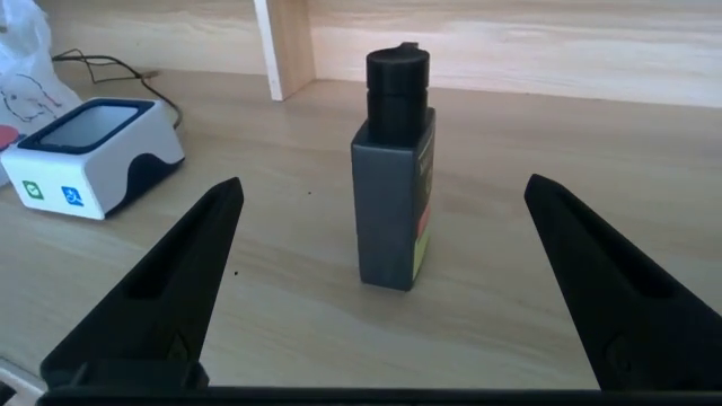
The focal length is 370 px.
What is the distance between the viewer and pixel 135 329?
2.70 inches

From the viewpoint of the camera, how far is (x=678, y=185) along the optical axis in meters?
0.310

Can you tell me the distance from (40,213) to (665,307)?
43.2cm

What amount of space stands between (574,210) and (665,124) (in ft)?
1.346

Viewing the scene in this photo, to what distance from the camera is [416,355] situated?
20.1 centimetres

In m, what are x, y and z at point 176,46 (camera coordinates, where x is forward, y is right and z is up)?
(0.678, -0.333, 0.291)

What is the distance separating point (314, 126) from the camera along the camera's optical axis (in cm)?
44.3

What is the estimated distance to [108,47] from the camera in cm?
75.1

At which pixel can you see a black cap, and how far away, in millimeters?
(397, 93), 176 millimeters

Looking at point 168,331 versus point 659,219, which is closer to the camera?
point 168,331

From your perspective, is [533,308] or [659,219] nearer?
[533,308]

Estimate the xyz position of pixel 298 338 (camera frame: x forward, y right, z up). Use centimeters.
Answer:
(21.3, -3.4, -7.7)

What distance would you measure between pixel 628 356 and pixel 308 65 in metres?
0.573

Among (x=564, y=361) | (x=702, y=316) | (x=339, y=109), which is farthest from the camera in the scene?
(x=339, y=109)

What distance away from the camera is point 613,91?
17.41 inches

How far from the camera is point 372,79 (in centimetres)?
17.9

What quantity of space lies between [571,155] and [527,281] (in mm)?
182

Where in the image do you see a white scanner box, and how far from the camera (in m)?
[93,157], 0.293 m

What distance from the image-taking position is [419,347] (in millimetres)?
204
